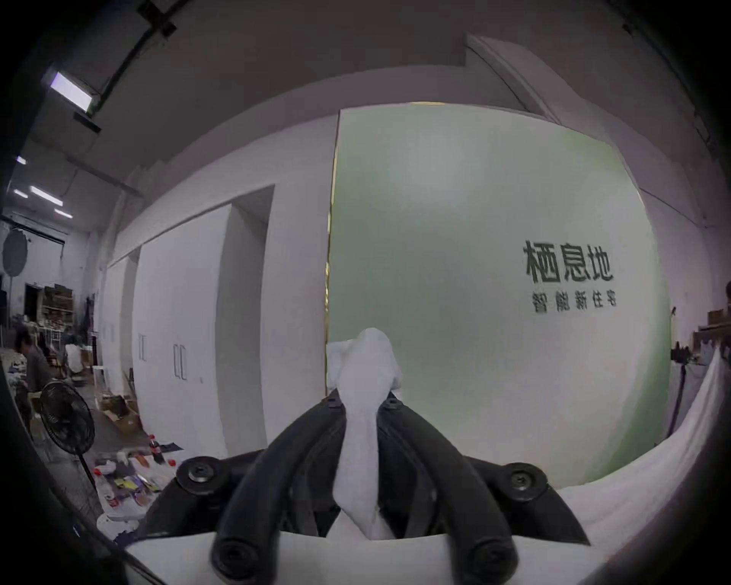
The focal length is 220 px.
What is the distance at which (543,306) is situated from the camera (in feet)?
1.11

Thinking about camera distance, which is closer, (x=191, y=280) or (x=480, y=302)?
(x=480, y=302)

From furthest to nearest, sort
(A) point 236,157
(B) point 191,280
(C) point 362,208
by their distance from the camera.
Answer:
(A) point 236,157 > (B) point 191,280 > (C) point 362,208

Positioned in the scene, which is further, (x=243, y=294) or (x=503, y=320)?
(x=243, y=294)

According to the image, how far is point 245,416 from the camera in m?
1.21

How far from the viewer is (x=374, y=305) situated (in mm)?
396

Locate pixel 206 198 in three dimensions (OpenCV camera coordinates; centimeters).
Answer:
(-134.5, -80.4, 139.2)

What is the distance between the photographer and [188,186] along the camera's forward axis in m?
1.57

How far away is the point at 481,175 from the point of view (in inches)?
16.26

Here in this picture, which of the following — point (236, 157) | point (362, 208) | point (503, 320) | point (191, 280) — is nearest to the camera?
point (503, 320)

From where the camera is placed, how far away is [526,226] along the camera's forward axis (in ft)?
1.23

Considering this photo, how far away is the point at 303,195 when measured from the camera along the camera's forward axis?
43.90 inches

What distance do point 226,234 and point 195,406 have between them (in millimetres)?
1264

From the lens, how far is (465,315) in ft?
1.20

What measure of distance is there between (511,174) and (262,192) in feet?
4.43

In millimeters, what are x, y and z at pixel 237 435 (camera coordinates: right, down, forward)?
(-882, 979, 1111)

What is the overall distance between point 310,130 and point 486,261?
163.6 centimetres

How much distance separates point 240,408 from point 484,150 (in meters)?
1.82

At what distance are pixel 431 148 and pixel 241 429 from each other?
5.919ft

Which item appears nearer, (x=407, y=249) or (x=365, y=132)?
(x=407, y=249)

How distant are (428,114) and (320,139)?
1.08m

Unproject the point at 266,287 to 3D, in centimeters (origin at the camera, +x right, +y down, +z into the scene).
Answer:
(-50.6, -3.3, 102.8)

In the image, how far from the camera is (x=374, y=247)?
418 millimetres
